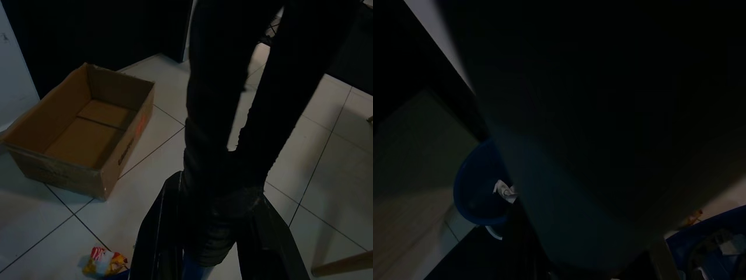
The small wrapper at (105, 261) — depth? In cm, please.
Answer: The small wrapper at (105, 261) sits about 62.3 centimeters away.
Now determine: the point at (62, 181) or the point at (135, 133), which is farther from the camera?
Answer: The point at (135, 133) is more distant.
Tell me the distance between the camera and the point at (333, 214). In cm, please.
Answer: Estimated at 91.9 centimeters.
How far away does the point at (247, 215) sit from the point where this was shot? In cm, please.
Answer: The point at (247, 215) sits about 6.8 centimeters away.
